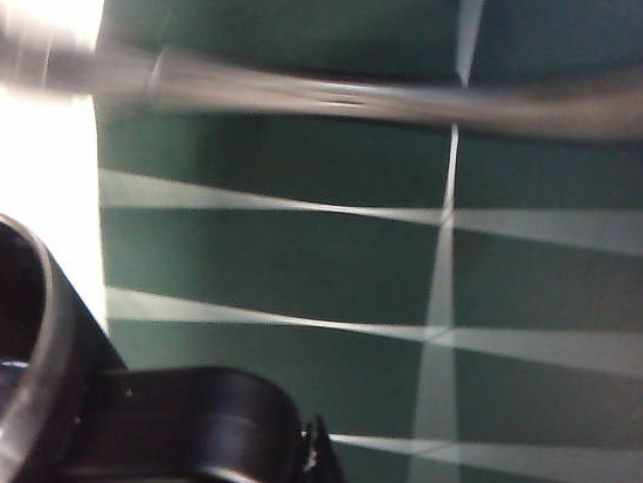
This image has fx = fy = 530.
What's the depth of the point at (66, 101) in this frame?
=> 0.354m
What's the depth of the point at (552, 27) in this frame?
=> 0.305m
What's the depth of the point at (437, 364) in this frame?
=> 0.341m
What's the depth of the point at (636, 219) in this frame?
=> 0.314m
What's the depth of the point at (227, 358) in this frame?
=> 0.364m
